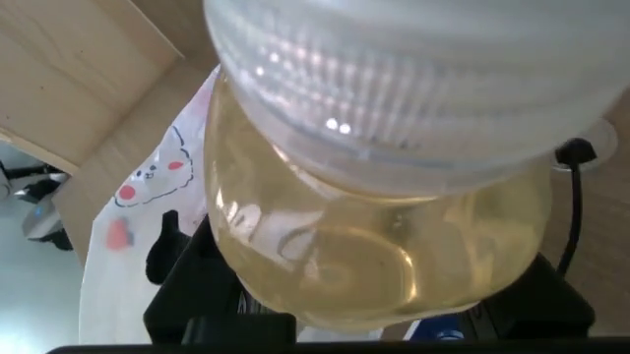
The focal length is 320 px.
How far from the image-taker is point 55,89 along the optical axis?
0.49 meters

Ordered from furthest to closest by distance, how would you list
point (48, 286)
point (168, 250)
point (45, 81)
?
point (48, 286) > point (45, 81) > point (168, 250)

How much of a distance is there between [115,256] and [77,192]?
1.044 feet

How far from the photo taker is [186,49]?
1.825 ft

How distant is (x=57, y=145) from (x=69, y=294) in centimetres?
114.6

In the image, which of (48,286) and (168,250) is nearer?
(168,250)

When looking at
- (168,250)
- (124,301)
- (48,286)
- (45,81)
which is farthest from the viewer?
(48,286)

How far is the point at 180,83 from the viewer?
0.55 meters

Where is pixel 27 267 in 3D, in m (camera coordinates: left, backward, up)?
(1.367, -1.521, -0.442)

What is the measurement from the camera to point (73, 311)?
1.27 meters

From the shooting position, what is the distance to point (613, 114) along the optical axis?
25.1 centimetres

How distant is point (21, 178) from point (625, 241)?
75.43 inches

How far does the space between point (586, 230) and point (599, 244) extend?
0.01 metres

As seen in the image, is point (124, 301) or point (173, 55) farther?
point (173, 55)

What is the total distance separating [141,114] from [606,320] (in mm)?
617

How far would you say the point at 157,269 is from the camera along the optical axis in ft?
0.62

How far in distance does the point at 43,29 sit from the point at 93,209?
0.871 feet

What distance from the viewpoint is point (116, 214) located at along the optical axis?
0.828ft

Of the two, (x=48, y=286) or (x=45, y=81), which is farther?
(x=48, y=286)

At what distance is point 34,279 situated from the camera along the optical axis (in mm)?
1461

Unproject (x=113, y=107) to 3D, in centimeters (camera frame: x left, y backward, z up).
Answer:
(34.4, -55.0, 11.8)

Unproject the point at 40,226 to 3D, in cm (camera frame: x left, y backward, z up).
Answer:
(115.0, -134.5, -21.6)

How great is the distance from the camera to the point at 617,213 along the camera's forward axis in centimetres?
21.5
